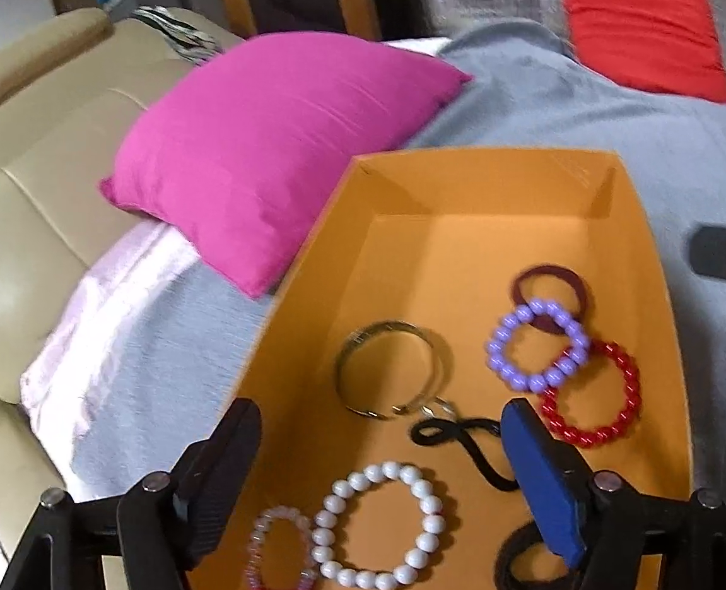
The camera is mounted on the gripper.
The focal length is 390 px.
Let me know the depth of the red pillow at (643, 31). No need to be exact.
It's about 0.53 metres away.
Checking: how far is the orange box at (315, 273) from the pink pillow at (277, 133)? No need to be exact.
Roughly 0.16 metres in a straight line.
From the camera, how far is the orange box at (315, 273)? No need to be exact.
I'd estimate 0.24 metres.
